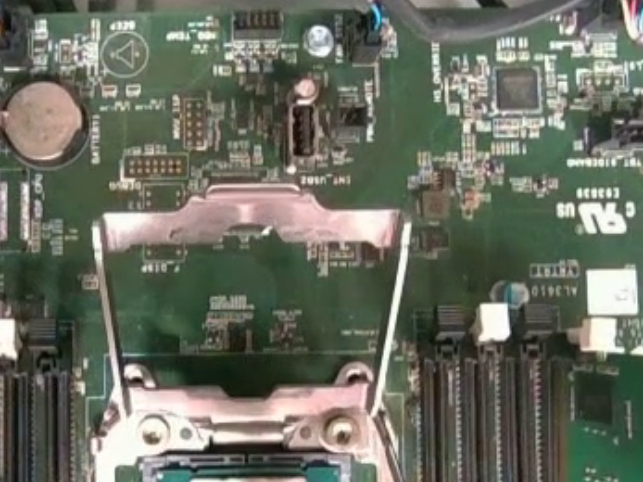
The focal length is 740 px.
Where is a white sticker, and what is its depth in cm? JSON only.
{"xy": [612, 288], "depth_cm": 18.7}
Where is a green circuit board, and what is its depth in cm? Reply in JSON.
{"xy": [562, 165], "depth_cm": 18.9}
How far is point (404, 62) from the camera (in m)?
0.191
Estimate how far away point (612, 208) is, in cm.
18.8
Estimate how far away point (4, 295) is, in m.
0.189
